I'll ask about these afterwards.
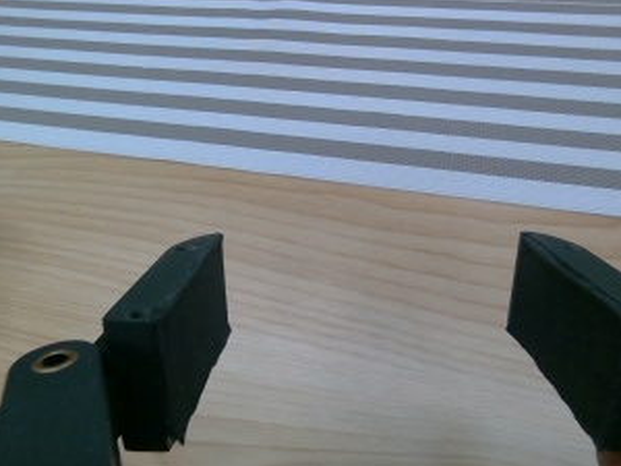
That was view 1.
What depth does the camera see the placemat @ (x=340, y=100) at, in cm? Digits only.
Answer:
23.4
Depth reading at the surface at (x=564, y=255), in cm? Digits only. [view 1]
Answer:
8.2
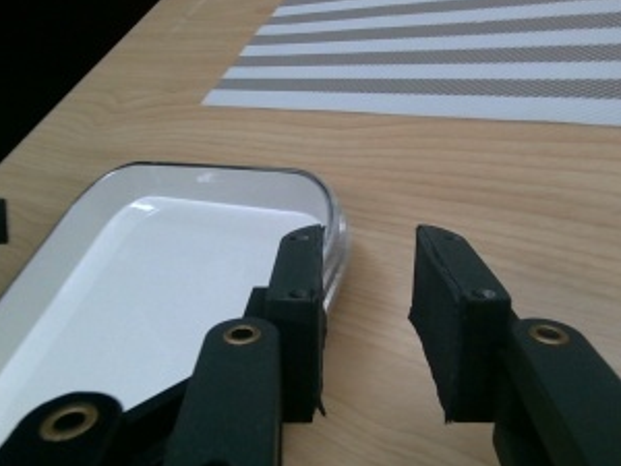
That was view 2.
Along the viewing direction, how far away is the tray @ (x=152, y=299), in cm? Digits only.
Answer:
20.3
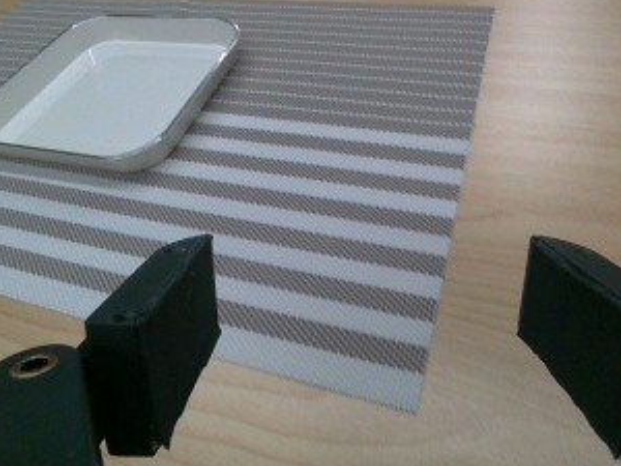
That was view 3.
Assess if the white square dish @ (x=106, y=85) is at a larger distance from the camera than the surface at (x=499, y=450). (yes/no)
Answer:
Yes
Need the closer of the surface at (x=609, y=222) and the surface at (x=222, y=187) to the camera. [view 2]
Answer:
surface at (x=609, y=222)
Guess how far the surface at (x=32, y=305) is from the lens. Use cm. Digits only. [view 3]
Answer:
22.6
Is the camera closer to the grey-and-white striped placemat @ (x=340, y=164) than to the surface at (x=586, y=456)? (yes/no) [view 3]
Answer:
No
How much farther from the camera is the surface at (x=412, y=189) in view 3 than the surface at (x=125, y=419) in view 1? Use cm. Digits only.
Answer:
16.0
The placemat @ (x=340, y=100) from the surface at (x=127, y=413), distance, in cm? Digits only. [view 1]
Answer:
19.5
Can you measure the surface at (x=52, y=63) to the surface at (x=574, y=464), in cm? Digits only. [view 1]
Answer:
33.7
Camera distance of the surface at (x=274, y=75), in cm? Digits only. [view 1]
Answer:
25.3
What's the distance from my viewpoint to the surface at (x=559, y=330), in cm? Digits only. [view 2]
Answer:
7.0
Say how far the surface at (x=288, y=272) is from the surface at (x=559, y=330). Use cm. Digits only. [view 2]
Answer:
4.7
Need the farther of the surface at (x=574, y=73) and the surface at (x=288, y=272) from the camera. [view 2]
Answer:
surface at (x=574, y=73)
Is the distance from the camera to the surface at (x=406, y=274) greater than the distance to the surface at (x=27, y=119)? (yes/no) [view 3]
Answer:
No
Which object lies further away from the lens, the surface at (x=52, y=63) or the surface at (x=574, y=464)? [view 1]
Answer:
surface at (x=52, y=63)
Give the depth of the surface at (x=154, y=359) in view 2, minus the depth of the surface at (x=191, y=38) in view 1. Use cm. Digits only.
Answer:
-10.3
